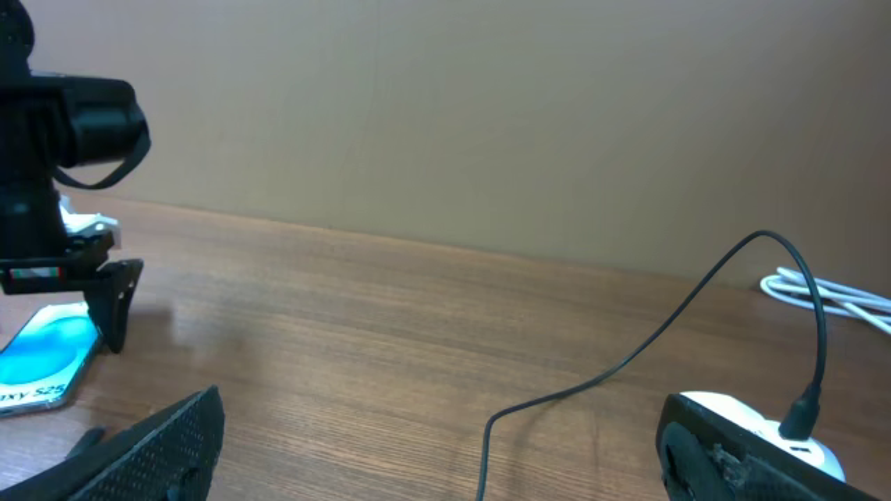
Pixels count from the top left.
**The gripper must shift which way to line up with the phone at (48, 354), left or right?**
That's left.

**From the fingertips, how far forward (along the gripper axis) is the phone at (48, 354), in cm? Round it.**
23 cm more.

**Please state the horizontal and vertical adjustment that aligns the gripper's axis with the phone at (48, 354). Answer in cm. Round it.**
Shift 33 cm to the left and 16 cm down.

